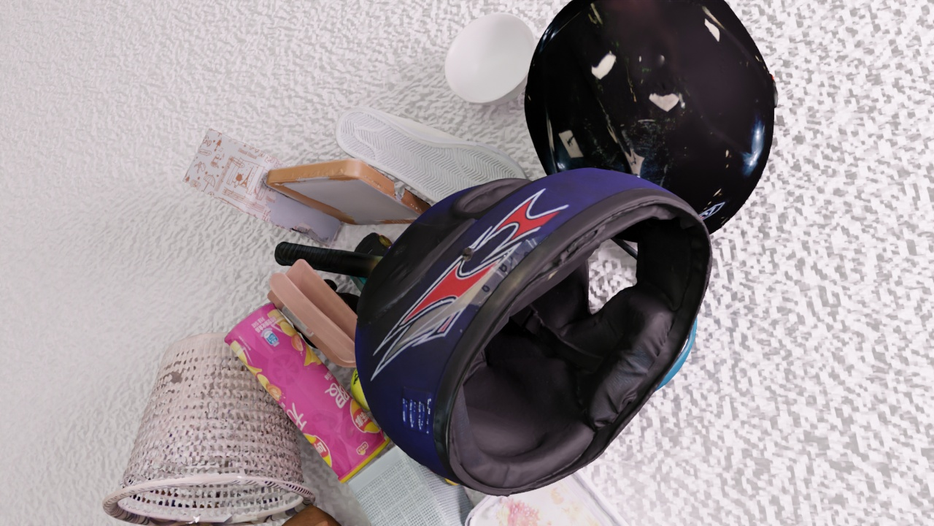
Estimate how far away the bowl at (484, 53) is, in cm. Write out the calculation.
Edge pixels: (445, 58), (531, 58)
Physical size across the line of sight ≈ 10.7 cm
Apparent size = 531 - 445 = 86 px
Focal length ≈ 670 px
Depth = focal length * physical size / apparent size = 670 * 10.7 / 86 = 83.4 cm
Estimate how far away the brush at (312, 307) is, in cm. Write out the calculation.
Edge pixels: (271, 276), (355, 364)
Physical size across the line of sight ≈ 14.2 cm
Apparent size = sqrt((355 - 271)^2 + (364 - 276)^2) = 122 px
Depth = focal length * physical size / apparent size = 670 * 14.2 / 122 = 78.0 cm
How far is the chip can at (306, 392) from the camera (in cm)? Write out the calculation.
Edge pixels: (246, 316), (368, 463)
Physical size across the line of sight ≈ 21.7 cm
Apparent size = sqrt((368 - 246)^2 + (463 - 316)^2) = 191 px
Depth = focal length * physical size / apparent size = 670 * 21.7 / 191 = 76.1 cm
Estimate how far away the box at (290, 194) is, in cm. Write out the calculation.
Edge pixels: (203, 138), (413, 221)
Physical size across the line of sight ≈ 28.2 cm
Apparent size = sqrt((413 - 203)^2 + (221 - 138)^2) = 226 px
Depth = focal length * physical size / apparent size = 670 * 28.2 / 226 = 83.6 cm
